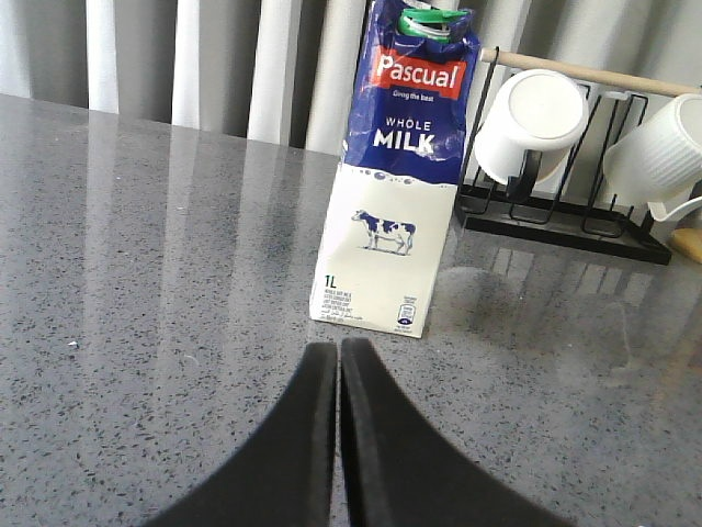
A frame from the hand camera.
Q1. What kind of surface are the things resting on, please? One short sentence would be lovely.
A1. They are resting on a speckled grey surface.

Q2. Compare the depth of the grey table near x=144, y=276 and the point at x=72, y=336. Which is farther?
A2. The grey table near x=144, y=276.

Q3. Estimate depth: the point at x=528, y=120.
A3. 50.4cm.

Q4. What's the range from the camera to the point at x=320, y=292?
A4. 34.3cm.

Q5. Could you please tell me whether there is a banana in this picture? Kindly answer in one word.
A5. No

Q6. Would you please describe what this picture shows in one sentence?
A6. A carton of Pascual whole milk stands on a speckled grey surface near a dark rack holding white mugs, with dark gripper fingers reaching in from the bottom edge.

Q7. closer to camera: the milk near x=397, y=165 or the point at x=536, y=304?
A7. The milk near x=397, y=165.

